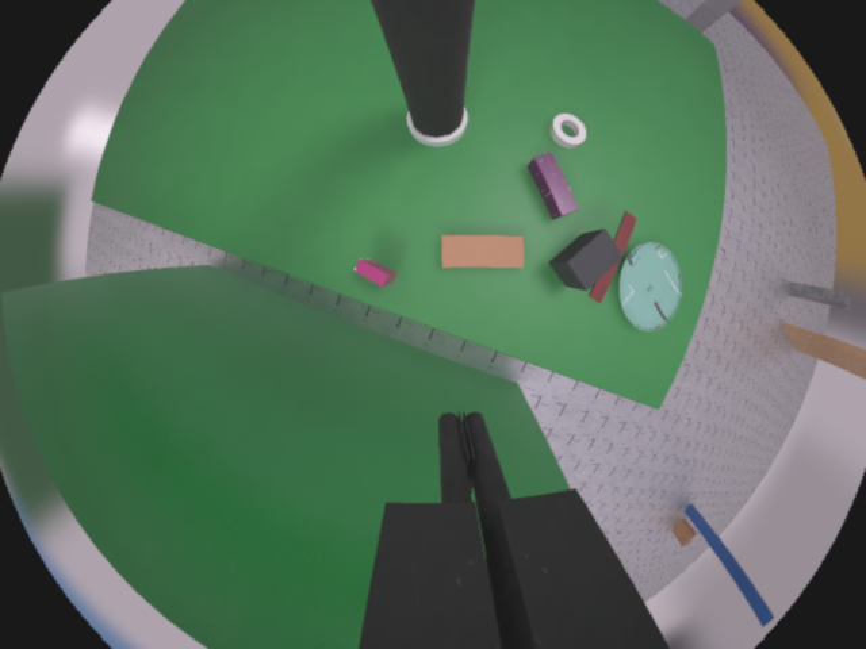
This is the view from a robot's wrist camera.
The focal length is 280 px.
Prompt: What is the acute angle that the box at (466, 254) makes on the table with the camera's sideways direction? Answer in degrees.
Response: 1

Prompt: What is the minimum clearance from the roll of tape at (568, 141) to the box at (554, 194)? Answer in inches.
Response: 1.8

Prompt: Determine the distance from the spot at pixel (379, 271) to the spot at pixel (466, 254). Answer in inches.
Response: 4.7

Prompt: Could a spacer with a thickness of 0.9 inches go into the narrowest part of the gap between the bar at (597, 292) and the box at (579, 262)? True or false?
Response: false

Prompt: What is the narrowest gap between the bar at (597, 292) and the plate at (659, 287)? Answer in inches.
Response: 0.3

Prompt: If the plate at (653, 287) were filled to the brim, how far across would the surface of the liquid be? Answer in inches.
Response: 5.8

